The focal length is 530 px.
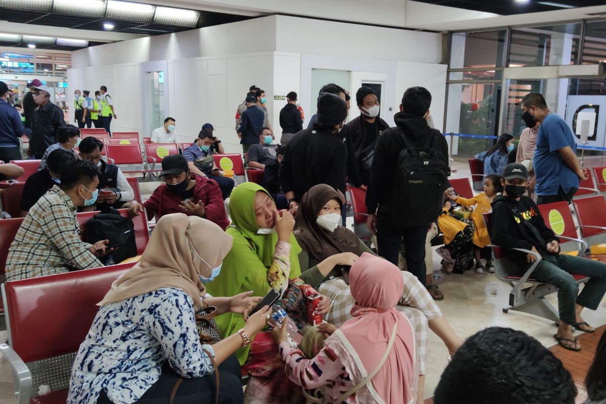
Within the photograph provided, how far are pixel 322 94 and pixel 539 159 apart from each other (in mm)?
2411

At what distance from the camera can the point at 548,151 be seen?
4.95 metres

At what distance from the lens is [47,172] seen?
12.2ft

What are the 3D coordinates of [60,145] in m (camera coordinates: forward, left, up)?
(4.99, 2.28, 0.53)

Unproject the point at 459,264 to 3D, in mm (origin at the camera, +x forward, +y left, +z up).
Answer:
(5082, -1504, -603)

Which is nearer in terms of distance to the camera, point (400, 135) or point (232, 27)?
point (400, 135)

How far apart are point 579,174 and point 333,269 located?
3.16 metres

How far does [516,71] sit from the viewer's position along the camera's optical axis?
12.0 m

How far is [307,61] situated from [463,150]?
5260 mm

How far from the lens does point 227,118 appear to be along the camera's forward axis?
1295 centimetres

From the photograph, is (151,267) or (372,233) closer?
(151,267)

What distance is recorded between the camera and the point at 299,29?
37.9ft

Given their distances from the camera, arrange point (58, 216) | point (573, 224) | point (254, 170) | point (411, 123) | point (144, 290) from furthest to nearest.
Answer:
point (254, 170)
point (573, 224)
point (411, 123)
point (58, 216)
point (144, 290)

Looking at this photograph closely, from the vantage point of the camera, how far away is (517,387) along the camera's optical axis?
30.4 inches

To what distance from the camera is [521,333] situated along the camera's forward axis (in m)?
0.87

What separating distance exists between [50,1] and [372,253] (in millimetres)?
11356

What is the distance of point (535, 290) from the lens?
157 inches

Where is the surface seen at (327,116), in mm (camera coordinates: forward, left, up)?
(3830, -177, 615)

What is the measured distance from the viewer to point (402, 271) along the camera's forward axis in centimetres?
251

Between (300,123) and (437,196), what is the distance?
5.03m

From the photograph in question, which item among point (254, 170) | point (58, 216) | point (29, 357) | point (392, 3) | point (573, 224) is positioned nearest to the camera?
point (29, 357)

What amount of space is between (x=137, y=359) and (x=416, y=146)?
2.40 metres
